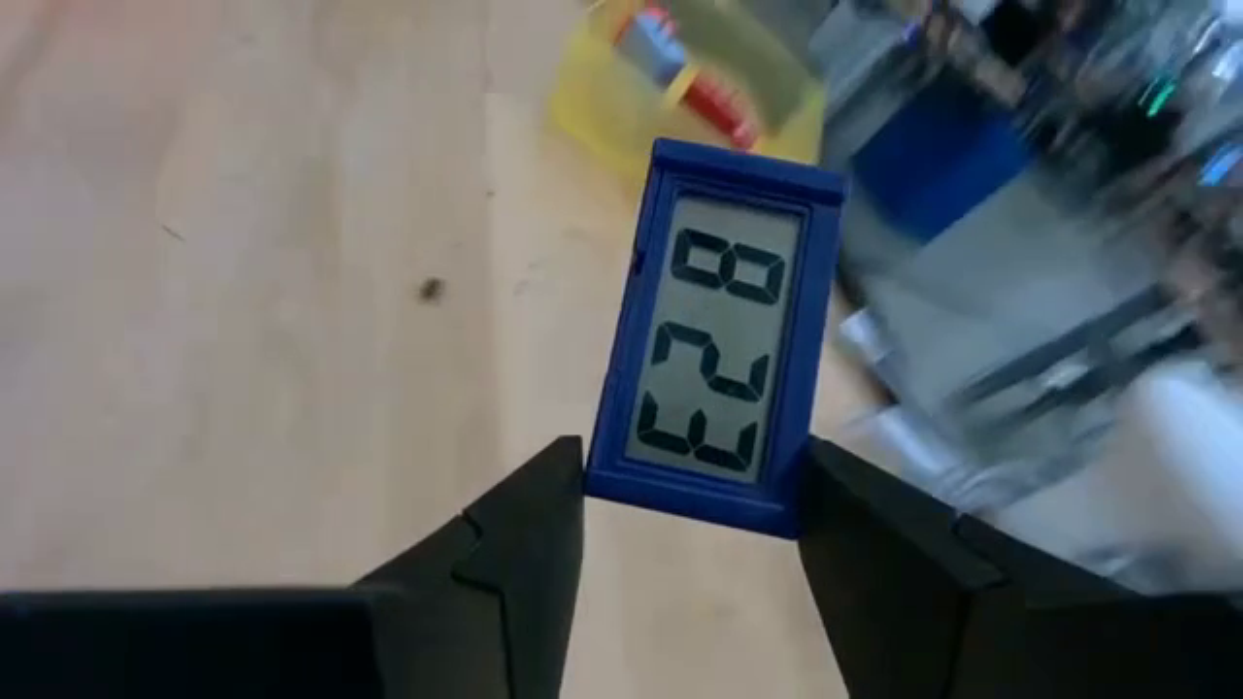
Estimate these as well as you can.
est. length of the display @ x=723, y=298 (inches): 2
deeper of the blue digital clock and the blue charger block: blue charger block
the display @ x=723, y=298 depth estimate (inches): 4
